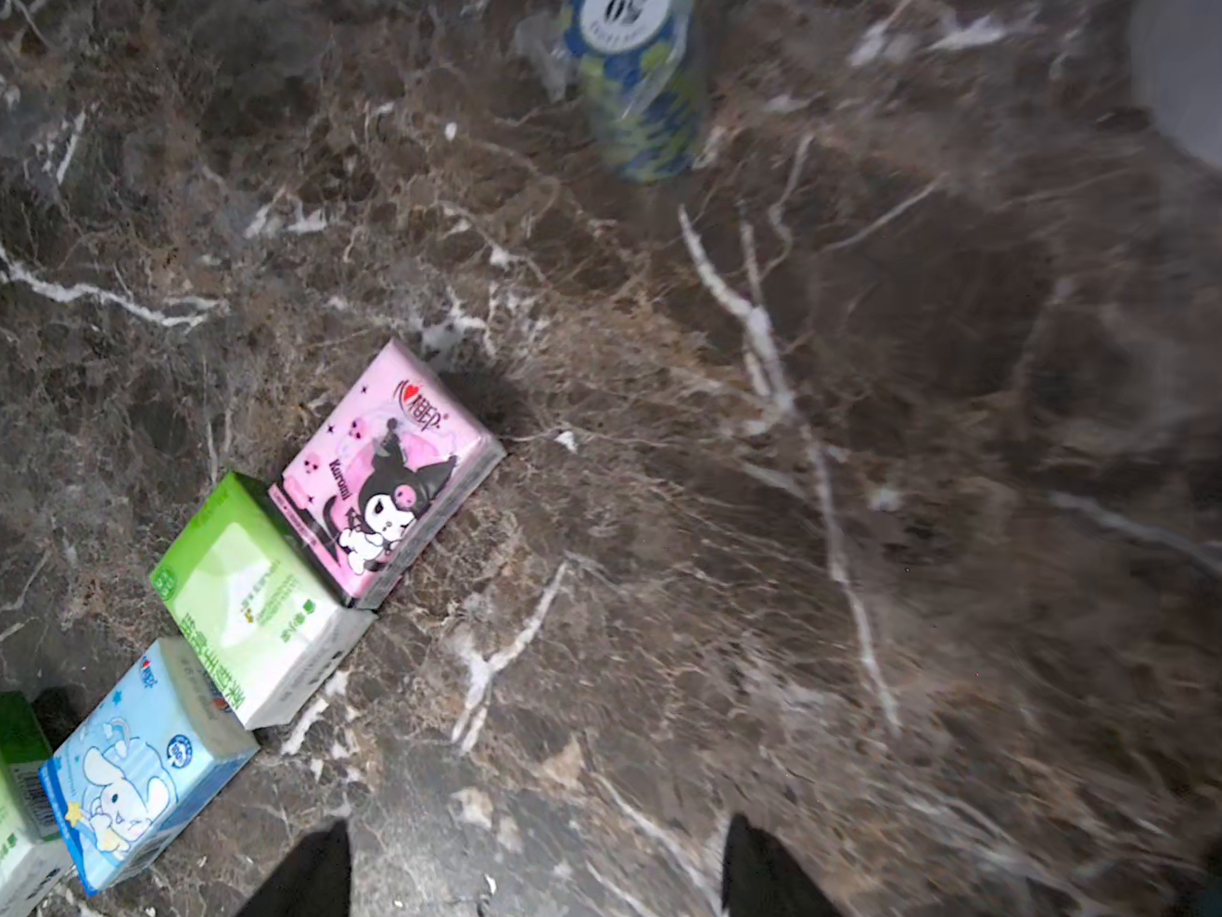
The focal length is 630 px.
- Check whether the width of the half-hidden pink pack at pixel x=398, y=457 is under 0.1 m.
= Yes.
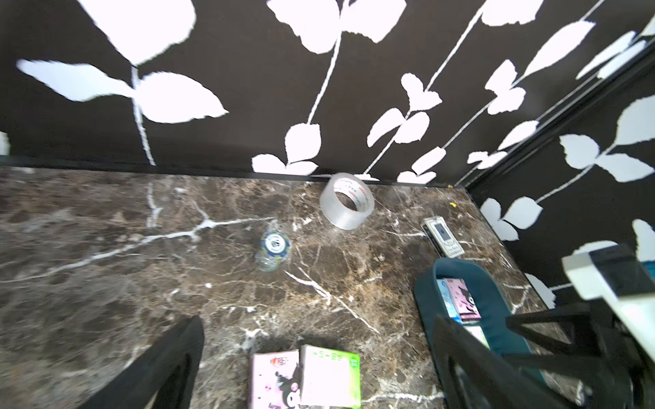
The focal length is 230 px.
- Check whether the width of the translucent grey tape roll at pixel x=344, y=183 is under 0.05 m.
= No.
